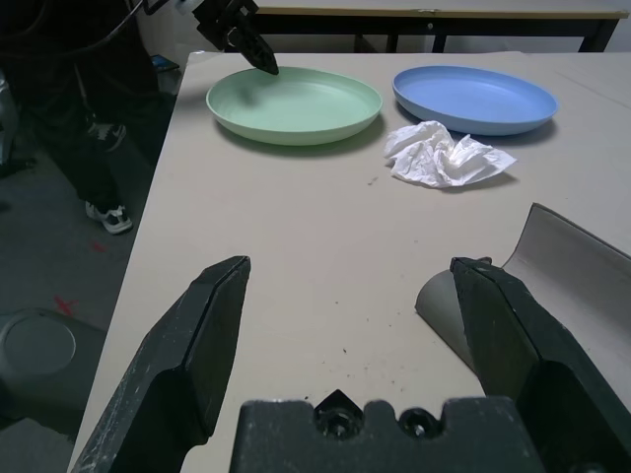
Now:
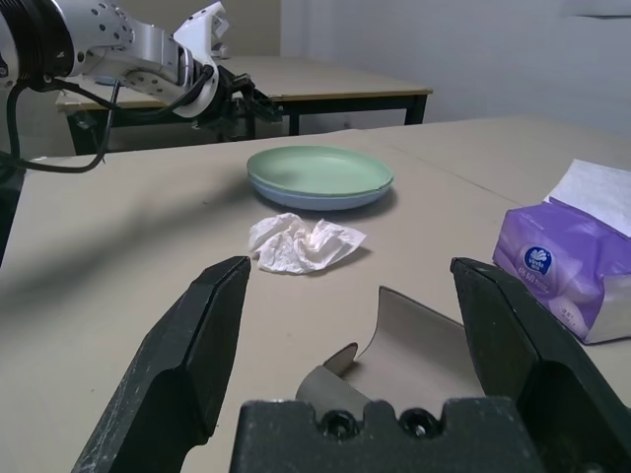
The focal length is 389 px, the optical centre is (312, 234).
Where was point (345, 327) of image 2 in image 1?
[477, 245]
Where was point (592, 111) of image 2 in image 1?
out of view
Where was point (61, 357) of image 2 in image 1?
[210, 218]
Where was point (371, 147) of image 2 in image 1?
[534, 73]
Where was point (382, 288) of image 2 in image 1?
[535, 206]
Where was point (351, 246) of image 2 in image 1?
[495, 169]
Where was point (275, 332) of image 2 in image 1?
[402, 236]
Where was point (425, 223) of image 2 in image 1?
[590, 160]
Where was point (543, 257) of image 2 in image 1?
out of view
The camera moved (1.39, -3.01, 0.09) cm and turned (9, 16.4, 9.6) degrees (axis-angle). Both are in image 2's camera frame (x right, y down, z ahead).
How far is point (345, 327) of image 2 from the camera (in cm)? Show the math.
In image 1: (477, 245)
Lens distortion: small
Corrected for the turn = (477, 245) rotated by (-9, -16.4, -9.6) degrees = (363, 287)
Disparity in y = 287 - 327 = -40 px
Pixels from centre = 287 - 234 = 53 px
Depth = (focal length × move down - pixels from centre × move ahead) / disparity = (389 × (-3.01) - 53 × 0.09) / (-40) = (-1170.89 - 4.77) / (-40) = -1175.66 / (-40) = 29.4 cm
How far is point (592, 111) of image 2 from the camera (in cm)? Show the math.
In image 1: out of view, so can't triangulate
Estimated depth ≈ 129.6 cm
